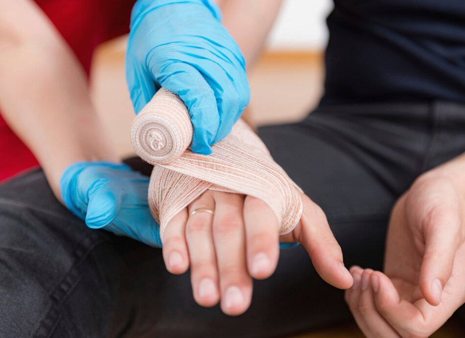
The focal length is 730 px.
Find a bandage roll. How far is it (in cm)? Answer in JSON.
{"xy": [209, 170], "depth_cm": 53.9}
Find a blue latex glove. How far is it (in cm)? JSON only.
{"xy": [110, 199], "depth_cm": 57.3}
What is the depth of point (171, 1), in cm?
62.5
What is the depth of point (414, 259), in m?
0.63
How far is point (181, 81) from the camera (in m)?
0.55
